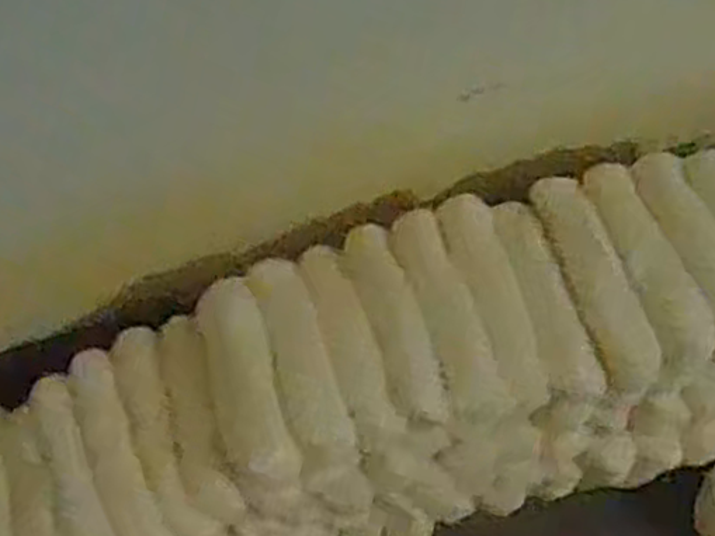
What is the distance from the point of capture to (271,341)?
508 millimetres

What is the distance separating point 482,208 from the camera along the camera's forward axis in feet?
1.774

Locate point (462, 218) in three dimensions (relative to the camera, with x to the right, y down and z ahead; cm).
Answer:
(5.6, -2.7, 53.8)

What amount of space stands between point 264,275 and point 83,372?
0.369ft

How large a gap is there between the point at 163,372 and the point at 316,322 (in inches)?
3.56

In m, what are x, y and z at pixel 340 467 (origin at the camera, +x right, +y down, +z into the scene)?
(-0.008, 0.100, 0.501)

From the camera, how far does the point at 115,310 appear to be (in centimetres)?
55.6

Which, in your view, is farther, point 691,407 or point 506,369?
point 691,407

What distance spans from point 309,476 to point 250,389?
0.052 m

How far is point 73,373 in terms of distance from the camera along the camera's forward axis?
543 mm

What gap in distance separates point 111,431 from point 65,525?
5.4 centimetres

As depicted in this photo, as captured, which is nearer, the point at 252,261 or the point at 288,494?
the point at 288,494

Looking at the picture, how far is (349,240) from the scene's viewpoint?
551 millimetres

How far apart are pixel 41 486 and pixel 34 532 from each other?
0.024m

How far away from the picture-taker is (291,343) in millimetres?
504

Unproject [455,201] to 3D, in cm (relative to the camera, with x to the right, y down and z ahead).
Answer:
(5.3, -3.6, 54.6)

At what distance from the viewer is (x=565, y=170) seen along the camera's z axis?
55.3 centimetres

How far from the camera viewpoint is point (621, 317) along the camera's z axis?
0.492 metres

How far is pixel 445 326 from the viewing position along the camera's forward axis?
494 millimetres

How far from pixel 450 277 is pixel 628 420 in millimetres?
128
